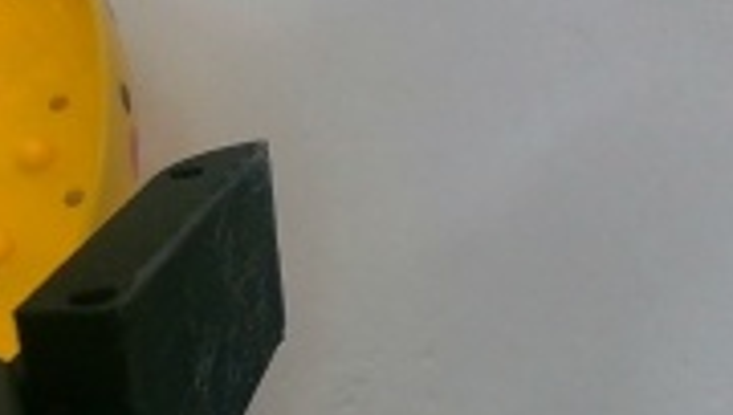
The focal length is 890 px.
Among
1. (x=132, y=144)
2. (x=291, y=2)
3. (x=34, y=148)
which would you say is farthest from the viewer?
(x=291, y=2)

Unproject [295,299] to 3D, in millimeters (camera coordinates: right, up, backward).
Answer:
(-15, -21, -204)

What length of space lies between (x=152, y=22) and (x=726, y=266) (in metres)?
0.157

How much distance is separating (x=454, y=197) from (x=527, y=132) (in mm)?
25

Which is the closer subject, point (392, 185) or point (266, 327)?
point (266, 327)

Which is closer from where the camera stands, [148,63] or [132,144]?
[132,144]

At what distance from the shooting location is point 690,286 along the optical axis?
0.194 metres

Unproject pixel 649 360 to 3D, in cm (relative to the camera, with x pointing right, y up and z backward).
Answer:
(6.3, -3.4, -18.8)

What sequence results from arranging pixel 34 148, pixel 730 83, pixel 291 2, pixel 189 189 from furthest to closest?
pixel 291 2 > pixel 730 83 > pixel 34 148 > pixel 189 189

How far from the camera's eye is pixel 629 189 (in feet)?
0.677

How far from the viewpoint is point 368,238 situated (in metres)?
0.208

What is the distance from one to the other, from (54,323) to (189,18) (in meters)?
0.173

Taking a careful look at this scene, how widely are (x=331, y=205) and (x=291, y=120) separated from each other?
2.6cm

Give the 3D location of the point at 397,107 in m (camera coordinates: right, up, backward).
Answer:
(0.008, 0.025, -0.223)

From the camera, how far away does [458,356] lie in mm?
193

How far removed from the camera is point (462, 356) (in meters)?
0.193

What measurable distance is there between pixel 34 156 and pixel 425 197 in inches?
3.27

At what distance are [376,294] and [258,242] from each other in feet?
0.324

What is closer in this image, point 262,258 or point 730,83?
point 262,258

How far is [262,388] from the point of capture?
0.196 metres

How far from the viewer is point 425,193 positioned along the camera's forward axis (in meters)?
0.212

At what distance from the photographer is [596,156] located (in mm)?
211

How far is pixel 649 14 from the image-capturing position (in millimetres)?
228
